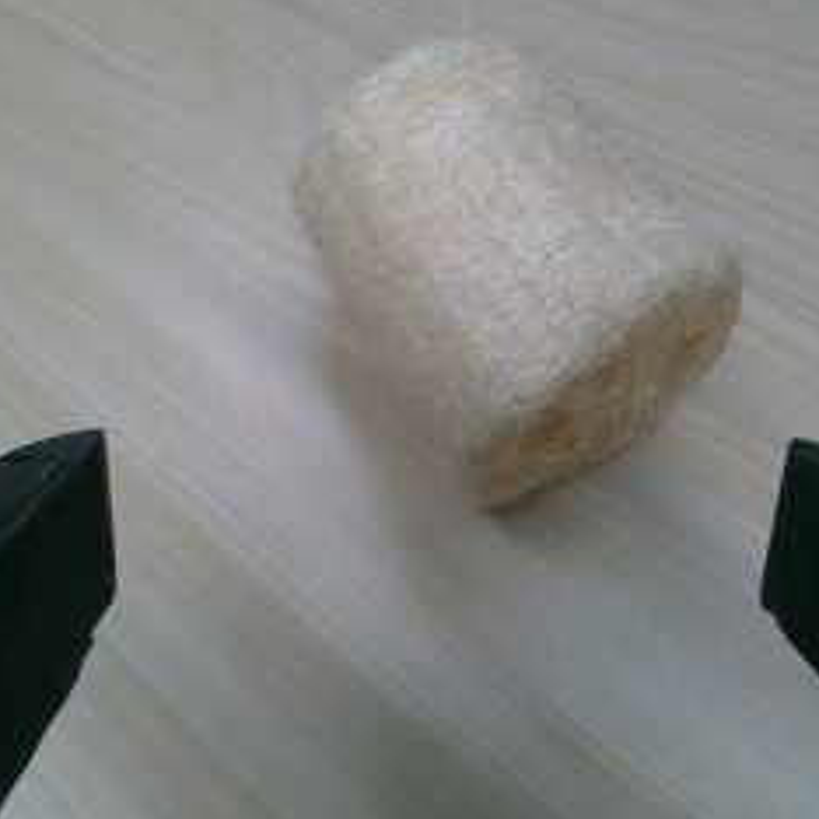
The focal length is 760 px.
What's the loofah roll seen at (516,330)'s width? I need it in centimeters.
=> About 5.7 centimeters, judging by the image.
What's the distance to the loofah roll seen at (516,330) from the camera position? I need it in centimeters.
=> Somewhere near 11.6 centimeters.
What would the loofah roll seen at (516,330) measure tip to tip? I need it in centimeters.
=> It's about 8.8 centimeters long.
